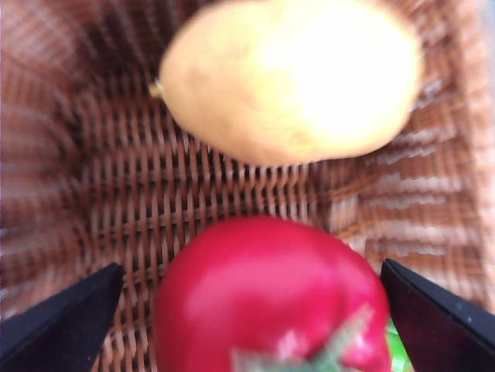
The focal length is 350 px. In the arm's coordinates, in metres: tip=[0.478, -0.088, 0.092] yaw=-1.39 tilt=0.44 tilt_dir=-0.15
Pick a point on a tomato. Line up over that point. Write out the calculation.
Tomato: pixel (271, 297)
Where the gripper would land: (256, 271)
Error right in the picture ≈ 0.000 m
Error up in the picture ≈ -0.002 m
Picture right, in the arm's axes = (cos(yaw), sin(yaw)) = (cos(-1.39), sin(-1.39)) = (0.180, -0.984)
Picture up, in the arm's axes = (-sin(yaw), cos(yaw)) = (0.984, 0.180)
Move = error right * picture right + error up * picture up = 0.000 * (0.180, -0.984) + (-0.002) * (0.984, 0.180) = (-0.002, 0.000) m
Target = tip + move = (0.478, -0.088) + (-0.002, 0.000) = (0.476, -0.088) m
Length of the move = sqrt((-0.002)^2 + 0.000^2) = 0.002 m
Lined up to begin with (within 0.02 m)? 0.002 < 0.02, so yes
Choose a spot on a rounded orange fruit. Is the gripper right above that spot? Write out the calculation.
Rounded orange fruit: pixel (290, 77)
Where the gripper would land: (256, 271)
Error right in the picture ≈ 0.009 m
Error up in the picture ≈ 0.062 m
Picture right, in the arm's axes = (cos(yaw), sin(yaw)) = (cos(-1.39), sin(-1.39)) = (0.180, -0.984)
Picture up, in the arm's axes = (-sin(yaw), cos(yaw)) = (0.984, 0.180)
Move = error right * picture right + error up * picture up = 0.009 * (0.180, -0.984) + 0.062 * (0.984, 0.180) = (0.063, 0.002) m
Target = tip + move = (0.478, -0.088) + (0.063, 0.002) = (0.541, -0.086) m
Length of the move = sqrt(0.063^2 + 0.002^2) = 0.063 m
Lined up (within 0.02 m)? 0.063 >= 0.02, so no
